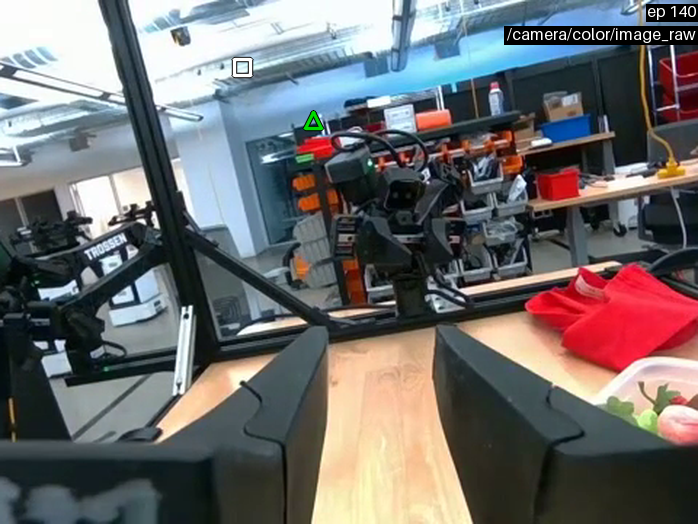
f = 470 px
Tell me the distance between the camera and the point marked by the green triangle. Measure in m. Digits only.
5.47
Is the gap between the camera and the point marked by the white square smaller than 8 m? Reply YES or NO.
YES.
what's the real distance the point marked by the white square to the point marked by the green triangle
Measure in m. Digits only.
0.98
